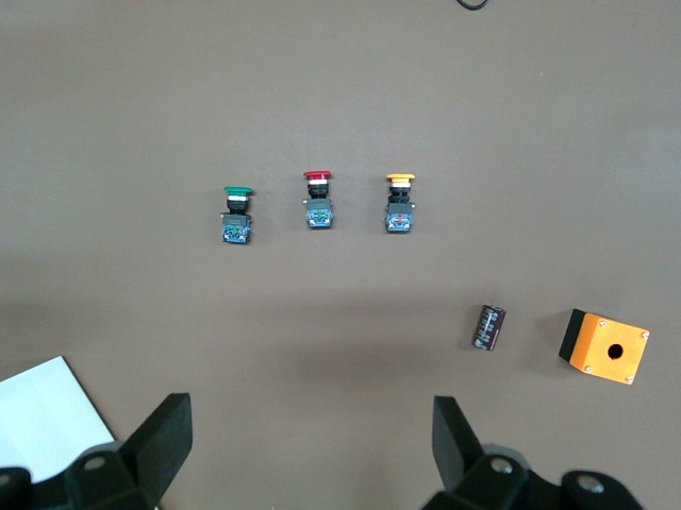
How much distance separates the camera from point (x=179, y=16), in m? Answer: 0.575
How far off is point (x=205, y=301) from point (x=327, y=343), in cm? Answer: 19.2
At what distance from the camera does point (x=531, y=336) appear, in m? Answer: 0.612
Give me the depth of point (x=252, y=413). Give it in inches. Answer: 24.7
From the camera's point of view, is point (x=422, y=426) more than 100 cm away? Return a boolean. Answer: false
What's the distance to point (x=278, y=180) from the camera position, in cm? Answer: 59.6
